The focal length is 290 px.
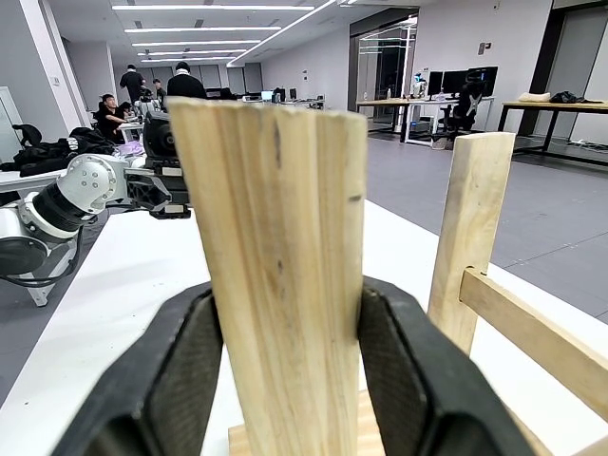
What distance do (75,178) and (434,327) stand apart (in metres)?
0.416

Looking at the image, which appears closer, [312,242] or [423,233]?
[312,242]

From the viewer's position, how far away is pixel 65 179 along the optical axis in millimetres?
344

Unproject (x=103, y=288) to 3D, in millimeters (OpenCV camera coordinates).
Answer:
(-326, 57, 484)

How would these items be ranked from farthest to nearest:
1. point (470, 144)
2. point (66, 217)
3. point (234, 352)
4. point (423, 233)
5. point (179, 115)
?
point (423, 233) > point (66, 217) > point (470, 144) > point (234, 352) > point (179, 115)

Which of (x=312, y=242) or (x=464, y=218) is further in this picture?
(x=464, y=218)

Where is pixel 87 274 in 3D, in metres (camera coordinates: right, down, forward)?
(-0.381, 0.036, 0.524)

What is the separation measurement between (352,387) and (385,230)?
53.6 centimetres

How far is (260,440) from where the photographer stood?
99 mm

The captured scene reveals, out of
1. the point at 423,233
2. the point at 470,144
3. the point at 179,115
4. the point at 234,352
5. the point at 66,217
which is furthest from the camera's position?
the point at 423,233

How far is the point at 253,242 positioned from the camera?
0.228 ft

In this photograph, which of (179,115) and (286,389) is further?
(286,389)

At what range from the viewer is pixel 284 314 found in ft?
0.249

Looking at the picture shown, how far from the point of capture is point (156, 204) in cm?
27.1

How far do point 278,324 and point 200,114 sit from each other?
0.053m

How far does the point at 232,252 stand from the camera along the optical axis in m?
0.071

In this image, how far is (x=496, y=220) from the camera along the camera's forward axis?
216mm

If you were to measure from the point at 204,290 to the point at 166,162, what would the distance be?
0.850ft

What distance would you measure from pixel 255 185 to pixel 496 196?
21.1 centimetres

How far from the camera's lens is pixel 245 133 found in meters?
0.061

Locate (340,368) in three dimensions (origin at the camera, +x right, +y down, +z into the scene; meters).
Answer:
(0.013, 0.035, 0.088)

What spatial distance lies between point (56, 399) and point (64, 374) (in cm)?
3.5

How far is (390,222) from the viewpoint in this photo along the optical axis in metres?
0.627
